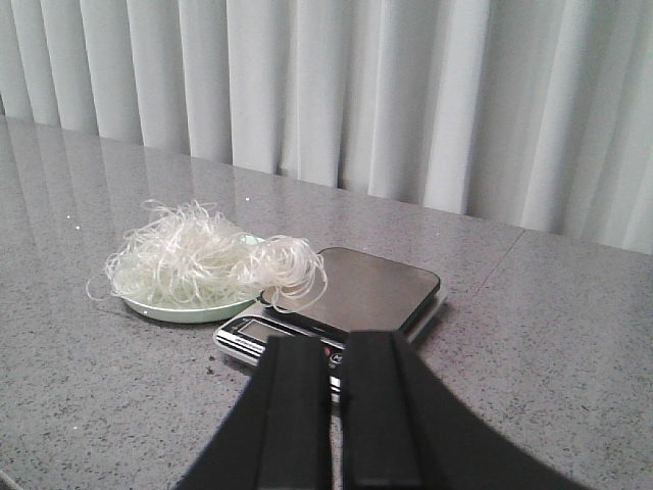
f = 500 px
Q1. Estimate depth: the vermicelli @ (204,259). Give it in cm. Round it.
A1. It's about 49 centimetres away.

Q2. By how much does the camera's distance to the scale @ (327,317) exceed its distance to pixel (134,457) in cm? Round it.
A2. That's about 9 centimetres.

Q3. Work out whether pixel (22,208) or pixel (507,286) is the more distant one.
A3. Looks like pixel (22,208).

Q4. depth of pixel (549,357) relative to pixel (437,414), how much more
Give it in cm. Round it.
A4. Just about 37 centimetres.

